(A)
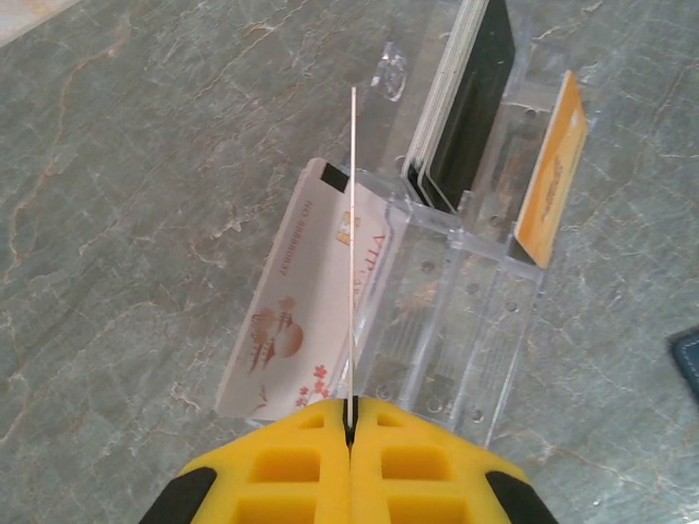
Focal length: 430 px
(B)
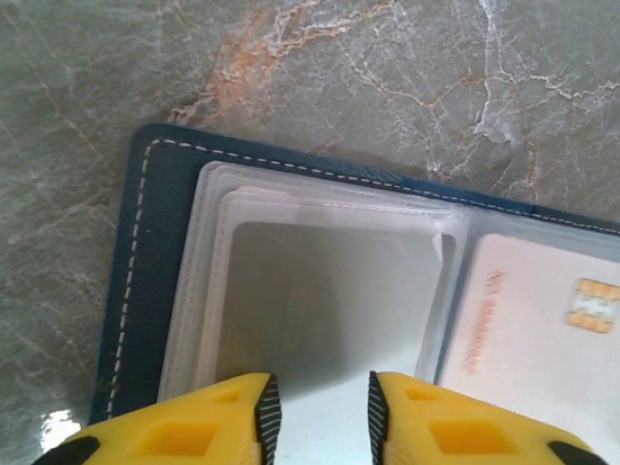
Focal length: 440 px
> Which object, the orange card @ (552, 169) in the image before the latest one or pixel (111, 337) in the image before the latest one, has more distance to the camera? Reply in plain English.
Pixel (111, 337) in the image before the latest one, by depth.
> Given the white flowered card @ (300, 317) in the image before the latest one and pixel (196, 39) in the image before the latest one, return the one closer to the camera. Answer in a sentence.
The closer one is the white flowered card @ (300, 317) in the image before the latest one.
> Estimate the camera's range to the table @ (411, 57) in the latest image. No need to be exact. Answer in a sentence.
The table @ (411, 57) in the latest image sits about 0.10 m away.
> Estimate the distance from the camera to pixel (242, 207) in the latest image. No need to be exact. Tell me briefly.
Roughly 0.09 m from the viewpoint.
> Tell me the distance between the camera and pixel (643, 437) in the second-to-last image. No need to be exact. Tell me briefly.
0.22 m, roughly.
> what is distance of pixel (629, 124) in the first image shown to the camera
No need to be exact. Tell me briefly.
Close to 0.24 m.
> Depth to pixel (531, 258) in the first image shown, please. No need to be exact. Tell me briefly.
Maybe 0.22 m.
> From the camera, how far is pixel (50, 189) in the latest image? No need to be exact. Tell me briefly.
0.08 m.
